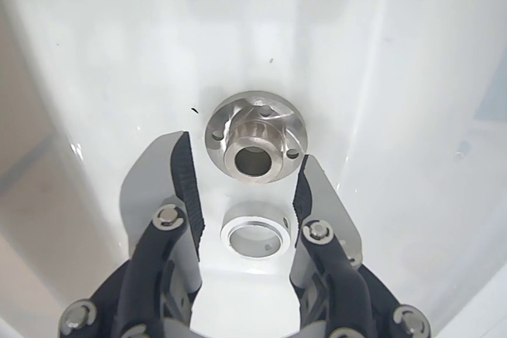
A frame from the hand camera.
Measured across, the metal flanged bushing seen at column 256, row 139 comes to 54 mm.
